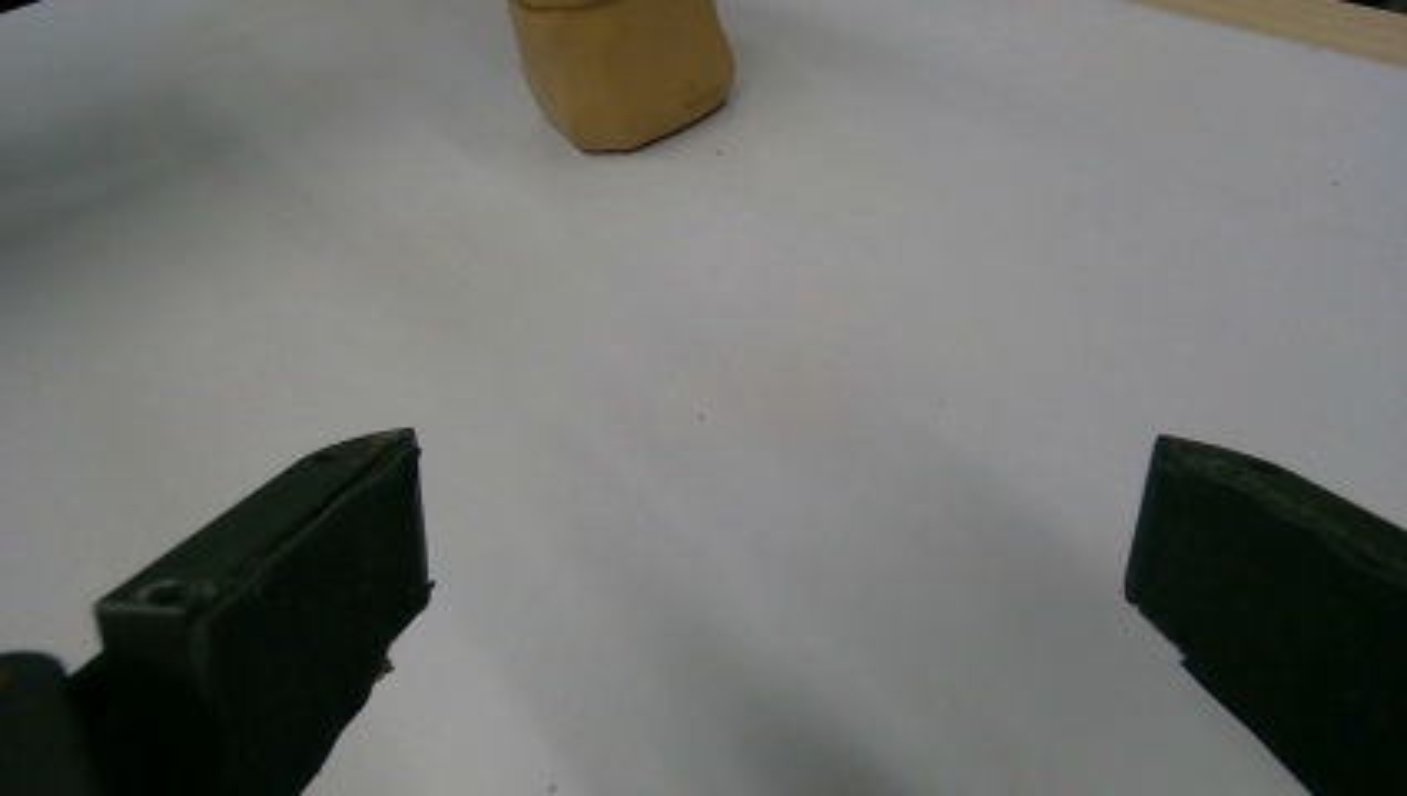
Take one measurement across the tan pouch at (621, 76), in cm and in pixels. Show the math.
Actual span ~ 8.0 cm
Edge pixels: (525, 76), (731, 76)
Apparent span = 731 - 525 = 206 px
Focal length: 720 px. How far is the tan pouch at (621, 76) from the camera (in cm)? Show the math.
Distance = focal length * actual span / apparent span = 720 * 8.0 / 206 = 28.0 cm
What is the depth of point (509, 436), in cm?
20.7
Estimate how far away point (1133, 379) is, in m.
0.192
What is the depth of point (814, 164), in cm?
26.9
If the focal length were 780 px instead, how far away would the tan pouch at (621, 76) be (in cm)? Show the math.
Distance = focal length * actual span / apparent span = 780 * 8.0 / 206 = 30.3 cm
